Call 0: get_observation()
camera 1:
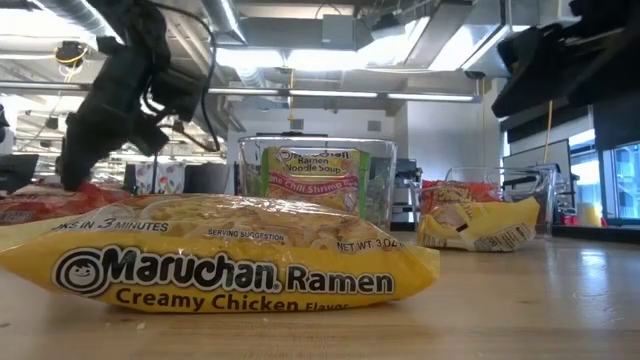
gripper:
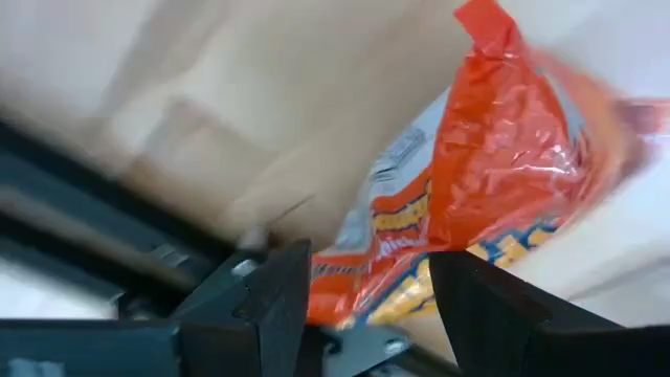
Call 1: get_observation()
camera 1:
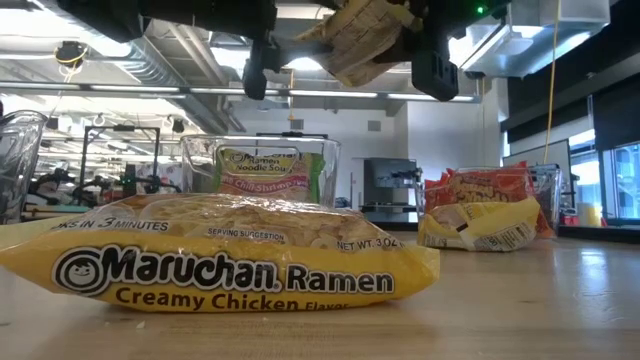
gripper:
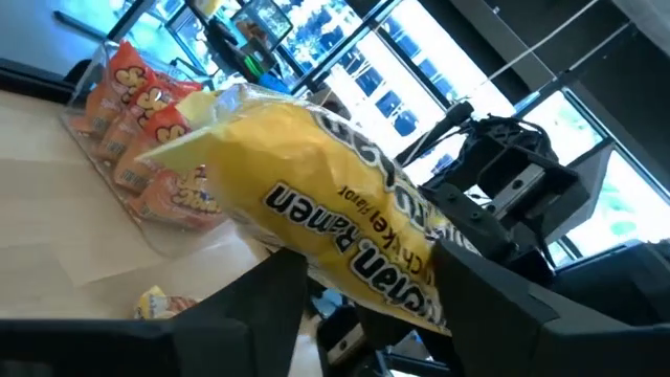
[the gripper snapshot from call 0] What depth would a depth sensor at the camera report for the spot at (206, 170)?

5.9 in

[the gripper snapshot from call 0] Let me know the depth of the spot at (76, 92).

5.1 in

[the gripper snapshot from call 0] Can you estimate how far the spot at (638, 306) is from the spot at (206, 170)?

11.0 in

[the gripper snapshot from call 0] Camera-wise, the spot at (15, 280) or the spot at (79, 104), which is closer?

the spot at (79, 104)

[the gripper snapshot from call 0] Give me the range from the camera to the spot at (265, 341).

2.4 in

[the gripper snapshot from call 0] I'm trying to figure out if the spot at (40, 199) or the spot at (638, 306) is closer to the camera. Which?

the spot at (40, 199)

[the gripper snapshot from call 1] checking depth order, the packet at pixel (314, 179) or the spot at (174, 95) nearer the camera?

the packet at pixel (314, 179)

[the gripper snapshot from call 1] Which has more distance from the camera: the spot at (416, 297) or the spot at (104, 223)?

the spot at (104, 223)

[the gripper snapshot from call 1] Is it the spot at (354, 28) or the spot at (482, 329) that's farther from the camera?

the spot at (354, 28)

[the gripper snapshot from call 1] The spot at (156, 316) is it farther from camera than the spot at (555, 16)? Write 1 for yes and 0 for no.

0

